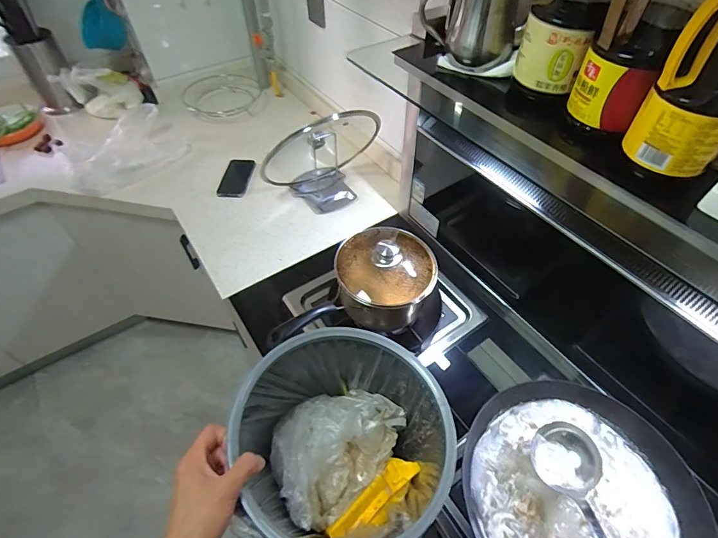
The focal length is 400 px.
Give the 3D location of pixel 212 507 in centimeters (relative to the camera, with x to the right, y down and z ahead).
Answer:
(-13.2, 21.4, 37.5)

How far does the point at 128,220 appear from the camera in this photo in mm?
1343

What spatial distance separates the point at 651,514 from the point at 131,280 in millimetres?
1696

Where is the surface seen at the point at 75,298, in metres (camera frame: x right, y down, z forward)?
(-1.057, 0.106, 1.542)

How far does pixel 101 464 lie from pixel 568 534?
5.112 ft

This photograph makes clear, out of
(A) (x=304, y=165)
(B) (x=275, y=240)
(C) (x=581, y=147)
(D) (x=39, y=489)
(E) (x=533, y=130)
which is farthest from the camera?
(D) (x=39, y=489)

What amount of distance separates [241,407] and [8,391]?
1.773 metres

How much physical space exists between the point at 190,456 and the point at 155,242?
1250 mm

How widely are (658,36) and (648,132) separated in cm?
10.1

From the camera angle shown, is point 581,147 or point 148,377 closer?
point 581,147

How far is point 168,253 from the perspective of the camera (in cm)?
156.1

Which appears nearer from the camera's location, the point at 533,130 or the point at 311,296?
the point at 533,130

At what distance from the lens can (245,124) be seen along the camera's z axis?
138.7 cm

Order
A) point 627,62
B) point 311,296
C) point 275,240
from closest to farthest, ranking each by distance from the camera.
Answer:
point 627,62 → point 311,296 → point 275,240

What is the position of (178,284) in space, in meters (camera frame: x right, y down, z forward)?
(-0.764, 0.064, 1.734)

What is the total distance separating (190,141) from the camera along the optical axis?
1298mm

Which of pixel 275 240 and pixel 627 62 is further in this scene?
pixel 275 240

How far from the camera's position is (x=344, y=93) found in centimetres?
120.3

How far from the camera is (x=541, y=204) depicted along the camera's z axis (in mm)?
695

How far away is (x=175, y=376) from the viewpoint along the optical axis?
5.441 ft

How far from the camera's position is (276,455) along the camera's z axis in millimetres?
531

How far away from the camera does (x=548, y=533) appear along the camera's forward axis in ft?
1.807

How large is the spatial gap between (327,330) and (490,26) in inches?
19.81
